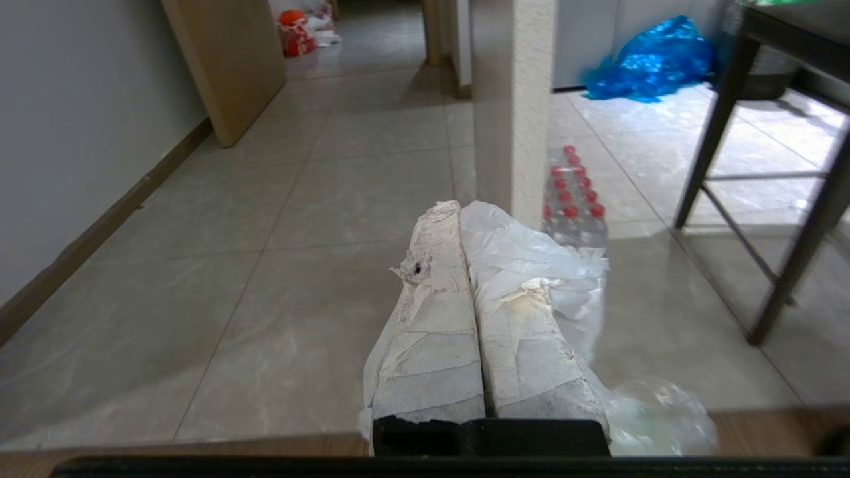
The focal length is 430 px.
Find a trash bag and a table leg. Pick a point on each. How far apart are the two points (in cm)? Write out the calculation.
Trash bag: at (665, 57), depth: about 202.4 cm
Table leg: at (827, 214), depth: about 71.3 cm
Difference in the image plane: about 95.0 cm
Depth difference = 202.4 - 71.3 = 131.1 cm
Total distance = sqrt(difference in the image plane^2 + depth difference^2) = sqrt(95.0^2 + 131.1^2) = 161.9 cm
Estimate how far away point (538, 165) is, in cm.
51.5
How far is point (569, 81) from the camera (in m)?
2.18
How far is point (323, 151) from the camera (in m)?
1.90
